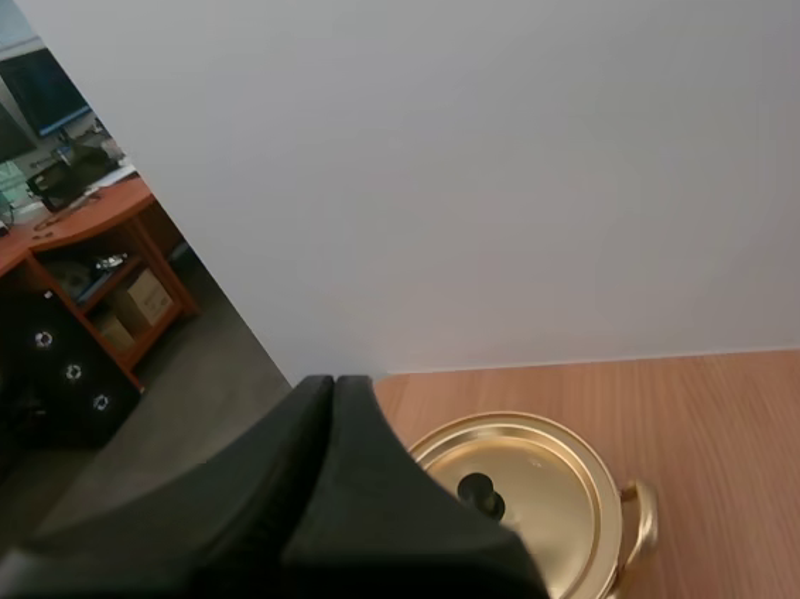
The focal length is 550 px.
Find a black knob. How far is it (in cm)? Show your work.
Position in the image: (477, 492)
Endpoints: (460, 480), (504, 506)
Span in pixels = sqrt((504 - 460)^2 + (506 - 480)^2) = 51 px
Real span: about 3.2 cm
Depth = focal length * real span / span in pixels = 550 * 3.2 / 51 = 34.5 cm
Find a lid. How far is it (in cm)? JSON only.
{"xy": [551, 492], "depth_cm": 35.7}
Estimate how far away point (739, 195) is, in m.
0.397
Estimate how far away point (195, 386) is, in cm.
205.4
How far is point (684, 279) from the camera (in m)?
0.452
